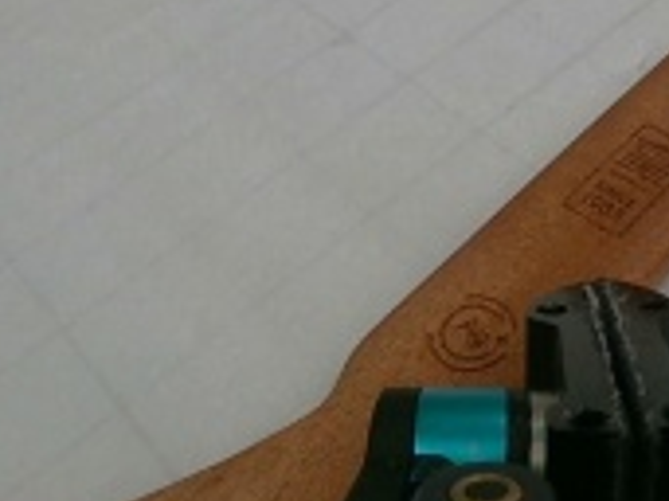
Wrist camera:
The point at <471, 45> is at a depth of 6 inches.
The image puts the point at <271, 393> at a depth of 5 inches.
Measured in 3D, the distance from the point at <291, 236> to the point at <13, 91> is 3 inches.
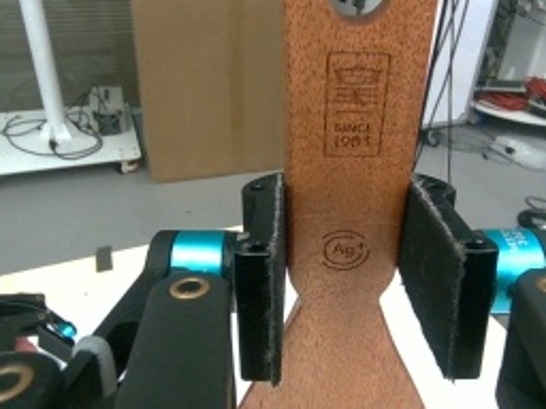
The point at <103, 3> is at a depth of 88 inches.
The image puts the point at <94, 280> at a depth of 24 inches.
Measured in 3D, the distance from the point at <523, 41> to the point at <329, 154> is 122 inches.
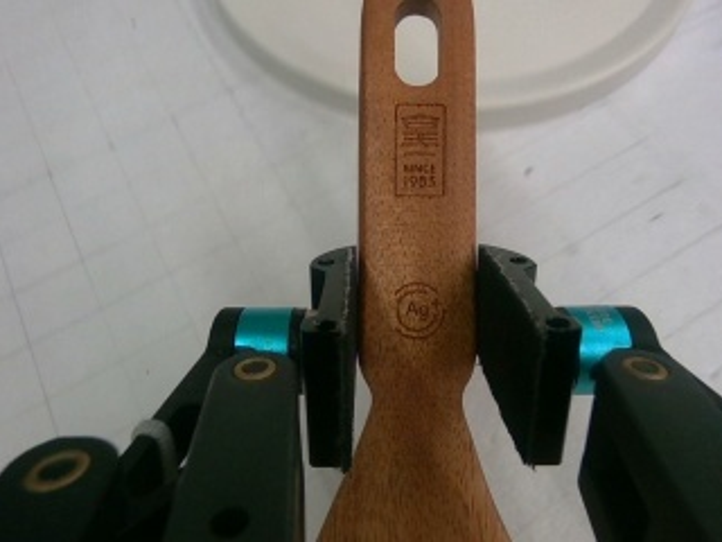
The point at <10, 434> is at a depth of 6 inches.
The image puts the point at <411, 37> at a depth of 7 inches.
Measured in 3D, the distance from the point at <542, 439> to the point at <411, 37> is 6 inches.
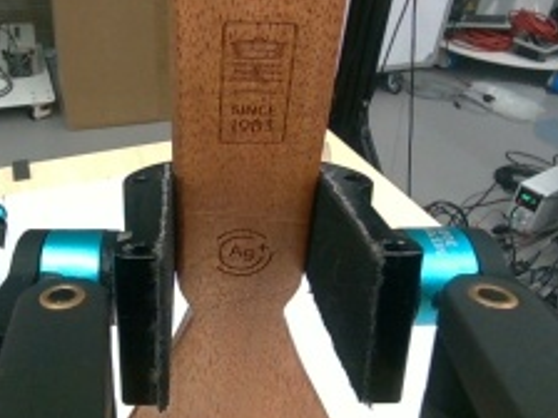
The point at <439, 105> is at a depth of 99 inches.
The image puts the point at <389, 83> at a depth of 102 inches.
Measured in 3D, the distance from the point at <28, 329> to the point at <439, 105> is 103 inches.
